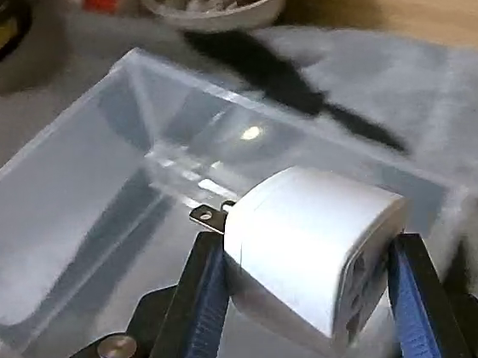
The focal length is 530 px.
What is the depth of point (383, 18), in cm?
39.9
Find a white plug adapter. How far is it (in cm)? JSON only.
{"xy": [311, 247], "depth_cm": 10.5}
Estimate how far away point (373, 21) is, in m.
0.404
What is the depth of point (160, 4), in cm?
33.6
